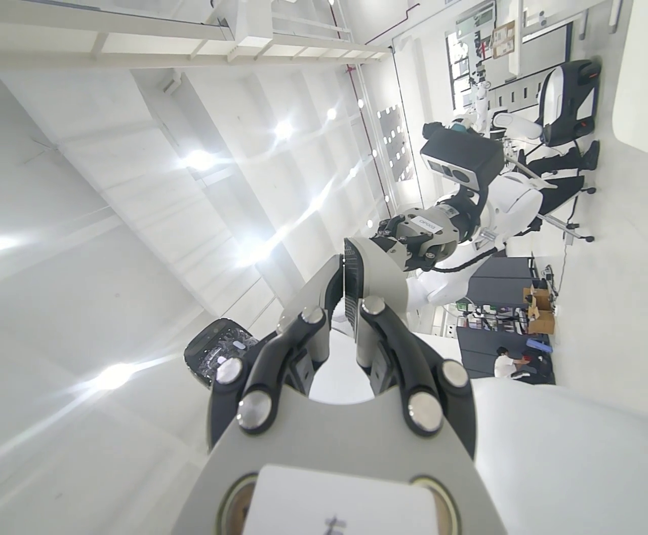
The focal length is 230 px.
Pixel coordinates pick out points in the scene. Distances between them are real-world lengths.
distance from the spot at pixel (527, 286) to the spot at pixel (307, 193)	16.6 ft
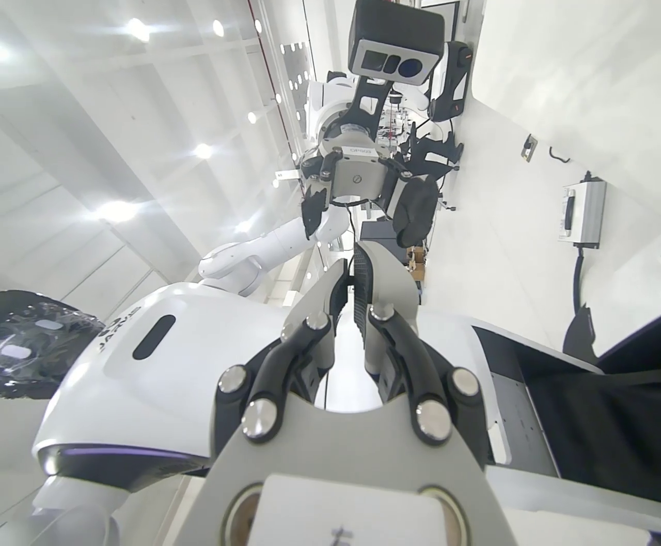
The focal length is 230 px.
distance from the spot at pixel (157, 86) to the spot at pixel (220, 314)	19.2 ft
